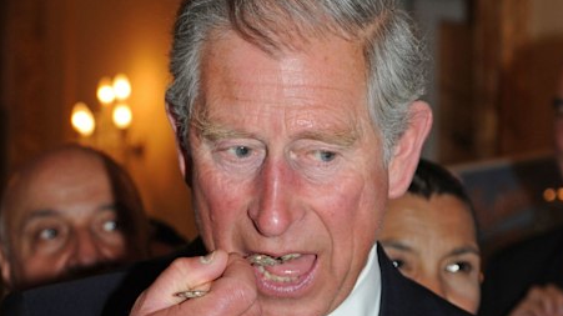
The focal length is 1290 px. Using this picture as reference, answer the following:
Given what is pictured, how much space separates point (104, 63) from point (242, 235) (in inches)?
396

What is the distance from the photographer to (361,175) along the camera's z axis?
2.01 metres

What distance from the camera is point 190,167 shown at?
2.14 metres

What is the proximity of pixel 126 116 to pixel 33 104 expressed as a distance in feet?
5.66

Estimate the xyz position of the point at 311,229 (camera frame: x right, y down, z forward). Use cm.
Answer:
(5, 11, 195)

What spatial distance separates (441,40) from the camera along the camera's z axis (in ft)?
32.2

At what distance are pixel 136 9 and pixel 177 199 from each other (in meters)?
1.84

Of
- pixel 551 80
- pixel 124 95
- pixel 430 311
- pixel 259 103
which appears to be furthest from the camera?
pixel 124 95

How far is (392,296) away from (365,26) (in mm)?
542

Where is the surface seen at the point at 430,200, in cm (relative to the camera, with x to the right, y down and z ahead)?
(34, 10, 294)

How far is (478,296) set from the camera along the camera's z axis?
2.91m

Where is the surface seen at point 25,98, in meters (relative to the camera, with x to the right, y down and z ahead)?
(-2.43, -0.57, 12.23)

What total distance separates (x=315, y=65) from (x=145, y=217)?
1554mm

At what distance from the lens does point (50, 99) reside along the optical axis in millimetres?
12214

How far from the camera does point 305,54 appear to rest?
194 cm

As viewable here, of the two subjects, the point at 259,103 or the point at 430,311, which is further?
the point at 430,311

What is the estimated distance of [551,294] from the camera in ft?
11.2

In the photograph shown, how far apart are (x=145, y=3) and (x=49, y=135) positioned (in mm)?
1611

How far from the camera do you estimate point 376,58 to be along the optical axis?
2.03m

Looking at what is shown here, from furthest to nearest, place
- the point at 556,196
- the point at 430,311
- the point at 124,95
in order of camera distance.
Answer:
1. the point at 124,95
2. the point at 556,196
3. the point at 430,311

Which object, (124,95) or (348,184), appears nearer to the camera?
(348,184)

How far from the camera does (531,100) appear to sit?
7613 millimetres

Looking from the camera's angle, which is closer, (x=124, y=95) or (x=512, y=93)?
(x=512, y=93)
